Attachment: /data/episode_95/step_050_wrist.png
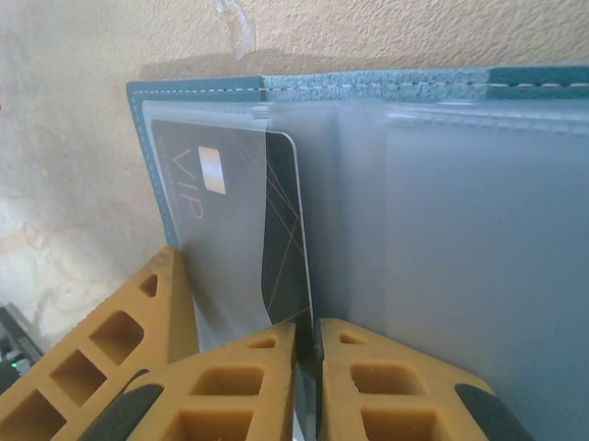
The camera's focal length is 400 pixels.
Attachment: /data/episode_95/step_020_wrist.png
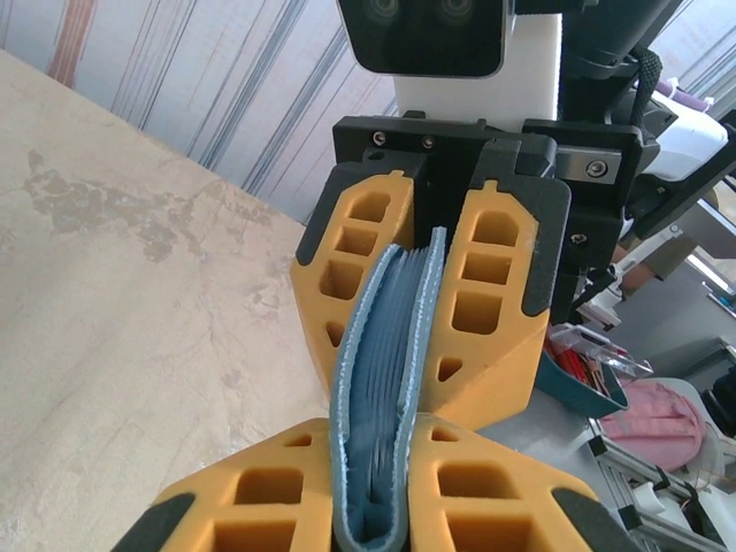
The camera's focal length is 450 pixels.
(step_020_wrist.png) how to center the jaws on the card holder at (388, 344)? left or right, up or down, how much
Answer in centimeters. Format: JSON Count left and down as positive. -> {"left_cm": -0.4, "down_cm": -2.3}
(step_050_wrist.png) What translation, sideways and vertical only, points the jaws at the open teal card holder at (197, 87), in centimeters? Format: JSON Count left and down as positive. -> {"left_cm": 2.9, "down_cm": -5.1}
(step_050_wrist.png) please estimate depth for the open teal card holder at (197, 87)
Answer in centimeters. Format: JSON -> {"value_cm": 10.2}
